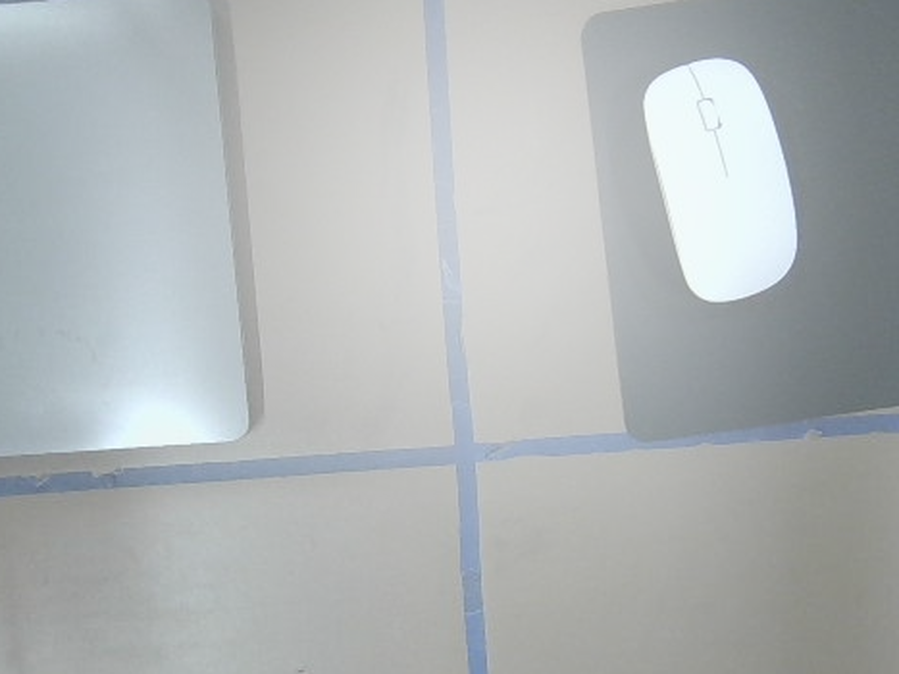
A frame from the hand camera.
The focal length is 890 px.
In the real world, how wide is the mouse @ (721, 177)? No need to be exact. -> 6 cm
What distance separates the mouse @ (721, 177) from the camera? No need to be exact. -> 41 cm
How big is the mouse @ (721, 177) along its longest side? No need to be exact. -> 11 cm
